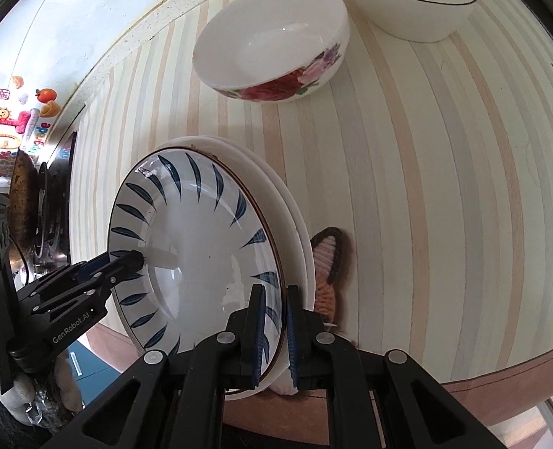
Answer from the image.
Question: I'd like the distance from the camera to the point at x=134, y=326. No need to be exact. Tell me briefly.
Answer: Approximately 153 mm.

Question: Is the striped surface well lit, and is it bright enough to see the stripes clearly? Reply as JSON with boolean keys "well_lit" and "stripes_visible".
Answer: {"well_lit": true, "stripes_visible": true}

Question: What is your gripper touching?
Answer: A white bowl with blue leaf-like marks

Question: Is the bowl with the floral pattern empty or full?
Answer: Empty

